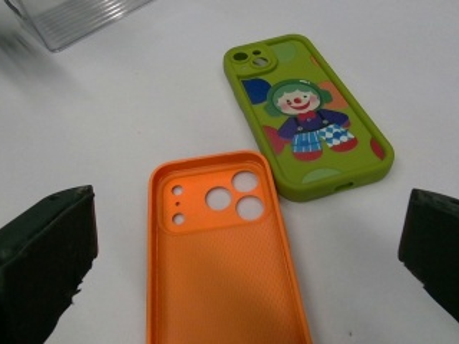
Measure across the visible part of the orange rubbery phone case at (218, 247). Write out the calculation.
Real size ≈ 7.6 cm
Endpoints: (148, 247), (287, 247)
Size in the image = 287 - 148 = 139 px
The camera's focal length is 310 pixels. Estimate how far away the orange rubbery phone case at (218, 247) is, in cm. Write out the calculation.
Depth = focal length · real size / size in the image = 310 · 7.6 / 139 = 16.9 cm
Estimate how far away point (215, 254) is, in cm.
17.2
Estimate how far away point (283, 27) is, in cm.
29.2
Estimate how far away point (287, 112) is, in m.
0.217
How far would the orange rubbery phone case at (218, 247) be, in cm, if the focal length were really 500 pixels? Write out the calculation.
Depth = focal length · real size / size in the image = 500 · 7.6 / 139 = 27.3 cm
